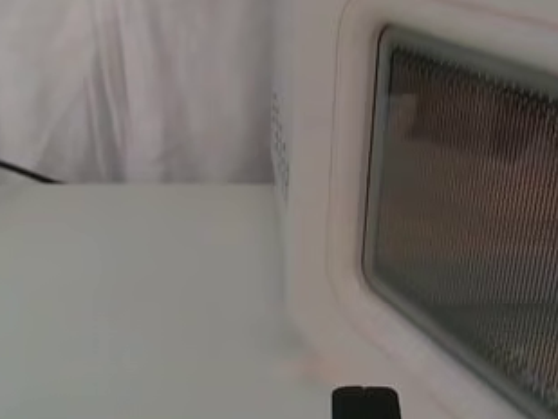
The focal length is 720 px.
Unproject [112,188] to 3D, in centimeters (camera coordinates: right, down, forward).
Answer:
(-14.0, -1.9, 61.9)

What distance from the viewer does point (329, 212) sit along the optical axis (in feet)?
1.197

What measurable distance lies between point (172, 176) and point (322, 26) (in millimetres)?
397

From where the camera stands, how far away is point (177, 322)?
1.428 feet

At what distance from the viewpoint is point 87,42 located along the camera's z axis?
0.638m

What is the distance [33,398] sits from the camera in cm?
37.5

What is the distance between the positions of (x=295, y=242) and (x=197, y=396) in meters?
0.092

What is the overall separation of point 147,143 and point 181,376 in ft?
1.099

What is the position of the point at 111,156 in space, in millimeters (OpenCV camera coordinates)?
(-157, -51, 682)

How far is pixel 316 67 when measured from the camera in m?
0.329

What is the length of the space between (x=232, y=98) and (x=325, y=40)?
1.152 ft

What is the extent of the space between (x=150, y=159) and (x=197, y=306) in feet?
0.875

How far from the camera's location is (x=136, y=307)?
17.71 inches

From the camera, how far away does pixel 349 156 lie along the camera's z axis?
1.143ft

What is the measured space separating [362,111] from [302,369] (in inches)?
5.80

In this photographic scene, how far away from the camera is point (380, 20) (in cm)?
30.2

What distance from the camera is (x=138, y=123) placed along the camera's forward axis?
0.671m

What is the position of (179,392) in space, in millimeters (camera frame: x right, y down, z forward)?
(-50, 93, 378)
